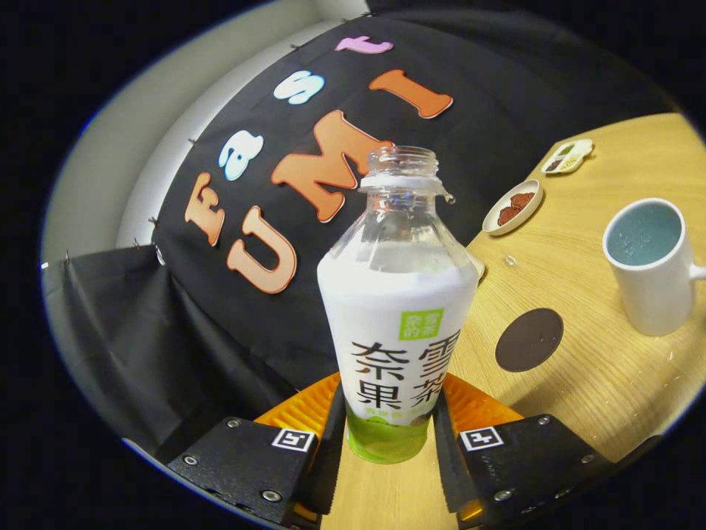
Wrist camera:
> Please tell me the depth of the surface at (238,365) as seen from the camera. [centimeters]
81 cm
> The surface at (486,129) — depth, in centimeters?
57 cm
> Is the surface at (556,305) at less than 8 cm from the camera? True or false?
false
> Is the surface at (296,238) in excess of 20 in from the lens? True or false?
true
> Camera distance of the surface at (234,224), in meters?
0.88 m
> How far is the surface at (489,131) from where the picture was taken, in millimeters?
569 mm
